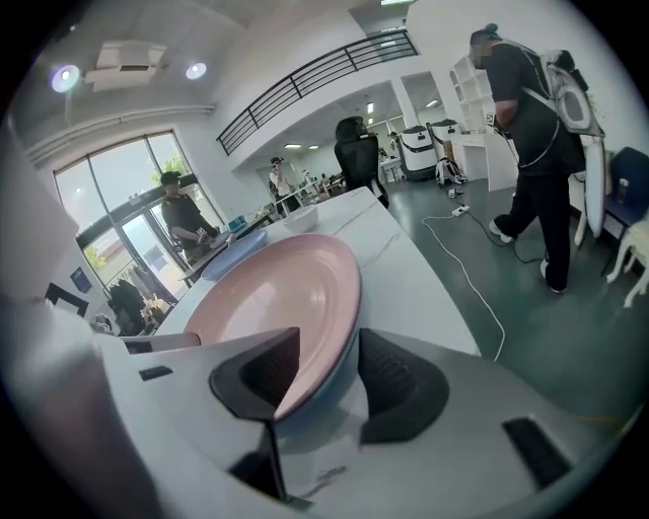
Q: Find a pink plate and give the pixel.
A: (273, 303)
